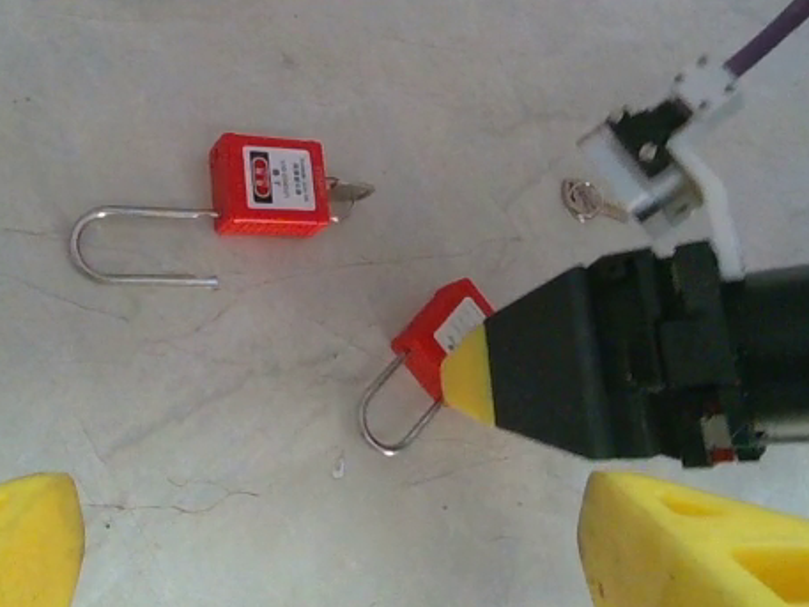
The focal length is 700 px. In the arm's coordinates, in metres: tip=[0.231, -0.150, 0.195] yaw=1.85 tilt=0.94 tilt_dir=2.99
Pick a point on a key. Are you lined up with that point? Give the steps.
Key: pixel (353, 192)
Going straight down, the gripper lands at: (75, 516)
Gap right in the picture ≈ 0.103 m
Gap up in the picture ≈ 0.138 m
Picture right, in the arm's axes = (cos(yaw), sin(yaw)) = (cos(1.85), sin(1.85)) = (-0.276, 0.961)
Picture up, in the arm's axes = (-sin(yaw), cos(yaw)) = (-0.961, -0.276)
Move = gap right × picture right + gap up × picture up = 0.103 × (-0.276, 0.961) + 0.138 × (-0.961, -0.276) = (-0.161, 0.061) m
New position = tip + move = (0.231, -0.150) + (-0.161, 0.061) = (0.070, -0.089) m
Distance to move = √((-0.161)² + 0.061²) = 0.172 m
Lined up (within 0.02 m)? 0.172 ≥ 0.02, so no
